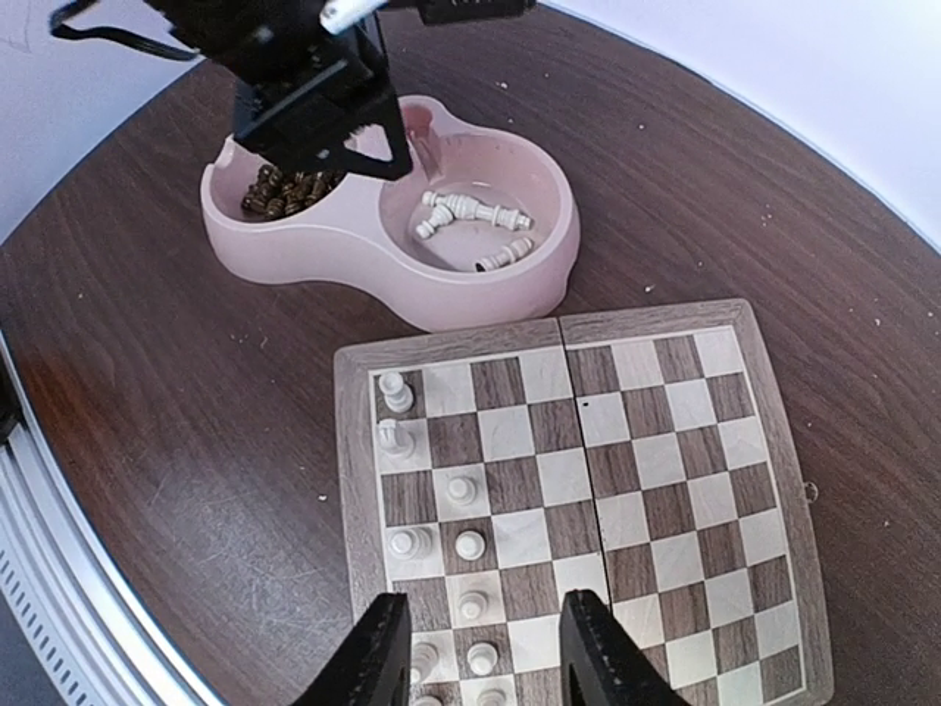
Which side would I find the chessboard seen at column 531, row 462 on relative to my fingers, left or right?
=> Right.
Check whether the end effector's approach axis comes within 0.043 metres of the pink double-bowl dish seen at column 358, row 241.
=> No.
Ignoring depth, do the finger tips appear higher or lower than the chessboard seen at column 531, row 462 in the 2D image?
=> Lower.
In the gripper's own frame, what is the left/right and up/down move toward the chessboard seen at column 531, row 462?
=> Right by 0.028 metres, then down by 0.084 metres.
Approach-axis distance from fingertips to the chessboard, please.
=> Around 0.167 metres.
